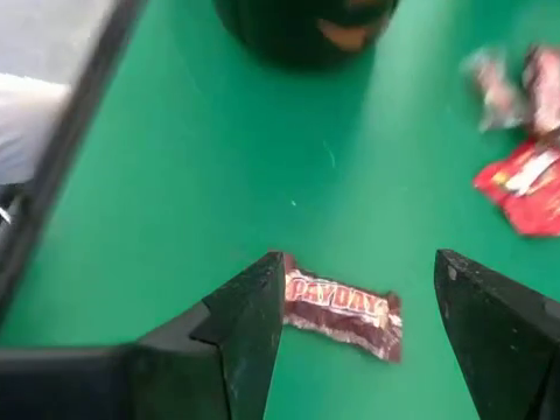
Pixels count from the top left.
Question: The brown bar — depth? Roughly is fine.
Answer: Approx. 24 centimetres

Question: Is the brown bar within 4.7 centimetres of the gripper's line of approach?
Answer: No

